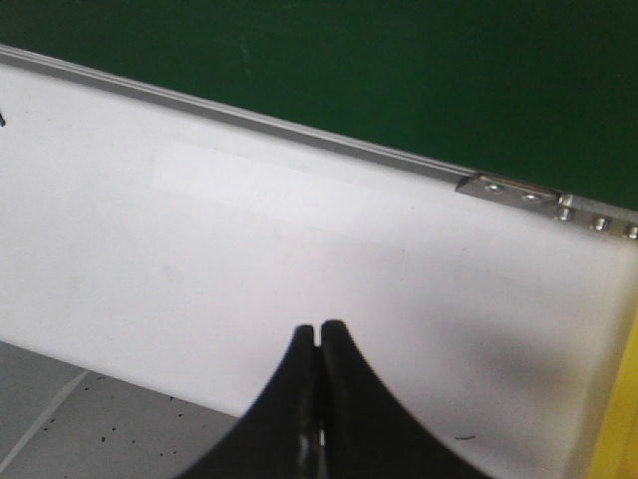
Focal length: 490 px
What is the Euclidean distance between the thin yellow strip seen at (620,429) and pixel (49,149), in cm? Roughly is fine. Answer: 34cm
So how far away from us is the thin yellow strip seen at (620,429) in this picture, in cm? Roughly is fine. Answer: 23cm
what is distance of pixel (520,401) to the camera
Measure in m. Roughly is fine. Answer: 0.27m
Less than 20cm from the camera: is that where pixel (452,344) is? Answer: Nope
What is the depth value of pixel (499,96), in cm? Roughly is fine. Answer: 20cm
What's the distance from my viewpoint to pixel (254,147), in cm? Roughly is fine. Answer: 28cm
